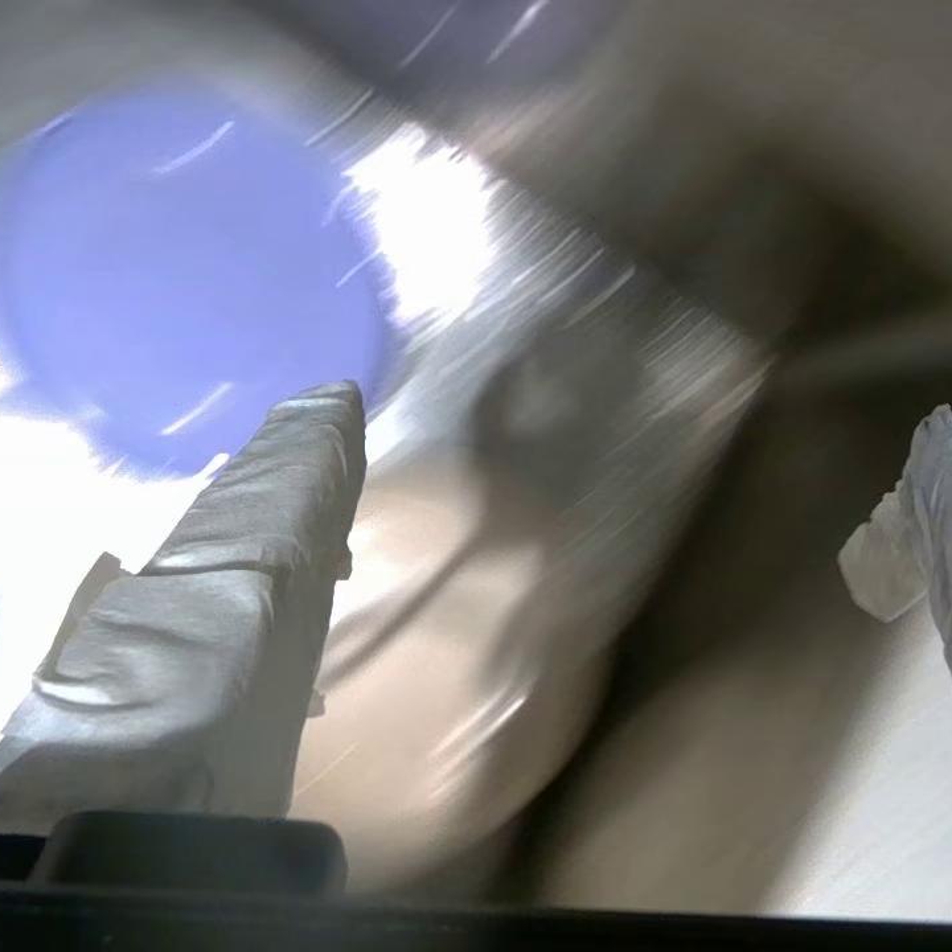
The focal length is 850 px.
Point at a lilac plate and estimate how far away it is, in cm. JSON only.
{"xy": [184, 277], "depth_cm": 41.8}
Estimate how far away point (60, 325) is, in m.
0.41
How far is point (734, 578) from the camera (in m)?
0.44
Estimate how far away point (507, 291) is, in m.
0.47
